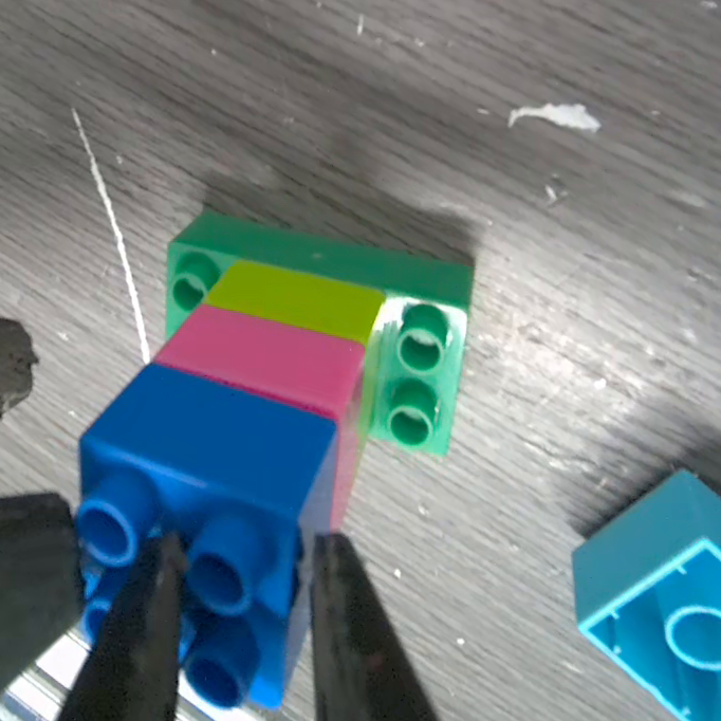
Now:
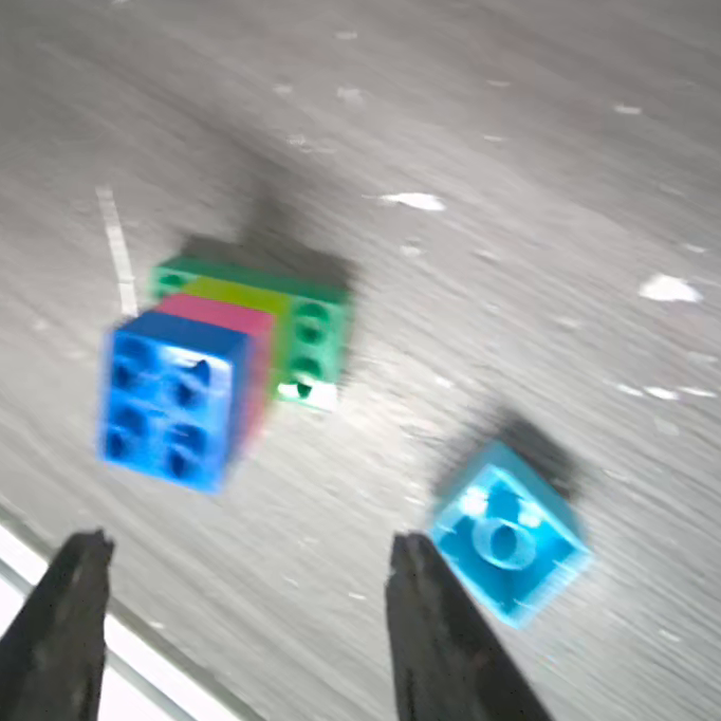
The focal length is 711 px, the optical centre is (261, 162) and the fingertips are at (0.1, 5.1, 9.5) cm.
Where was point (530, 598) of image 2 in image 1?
out of view
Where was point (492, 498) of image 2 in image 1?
[690, 573]
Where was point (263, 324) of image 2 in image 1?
[355, 368]
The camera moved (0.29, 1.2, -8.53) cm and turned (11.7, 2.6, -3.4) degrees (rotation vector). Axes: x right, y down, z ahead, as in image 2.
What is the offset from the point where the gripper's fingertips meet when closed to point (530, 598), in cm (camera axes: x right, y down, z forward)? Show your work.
Same point in image 1: out of view, so can't triangulate
Estimated depth ≈ 19.8 cm
Right of the camera ≈ 7.5 cm
Down from the camera ≈ 11.4 cm
Offset = (right, down, depth) - fingertips = (7.5, 11.4, 19.8) - (0.1, 5.1, 9.5) = (7.4, 6.3, 10.3) cm
Between the fingers? no
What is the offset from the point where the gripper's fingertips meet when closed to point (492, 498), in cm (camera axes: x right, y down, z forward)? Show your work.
Same point in image 1: (690, 573)
Lens distortion: small
Without the rotation = (690, 573) rotated by (-11.7, -2.6, 3.4) degrees = (679, 809)
Shift in y = 809 - 498 = 311 px
Pixels from centre = 809 - 162 = 647 px
Depth = (focal length · move down - pixels from centre · move ahead) / shift = (711 · 1.2 - 647 · (-8.53)) / 311 = (853.2 - (-5518.91)) / 311 = 6372.11 / 311 = 20.5 cm
Right of the camera ≈ 6.7 cm
Down from the camera ≈ 9.1 cm
Offset = (right, down, depth) - fingertips = (6.7, 9.1, 20.5) - (0.1, 5.1, 9.5) = (6.6, 4.0, 11.0) cm
Between the fingers? no
